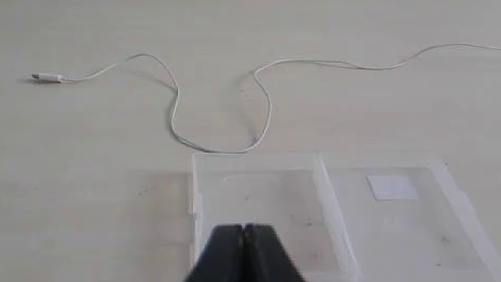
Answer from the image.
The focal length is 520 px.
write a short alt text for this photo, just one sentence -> a thin cable winds across a pale surface above a clear, open plastic container.
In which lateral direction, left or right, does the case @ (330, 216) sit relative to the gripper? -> Right.
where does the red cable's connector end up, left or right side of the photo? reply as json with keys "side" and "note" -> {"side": "left", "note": "the cable is white, not red"}
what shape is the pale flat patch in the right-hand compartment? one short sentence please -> it's roughly rectangular.
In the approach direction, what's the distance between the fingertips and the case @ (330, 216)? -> 218 millimetres.
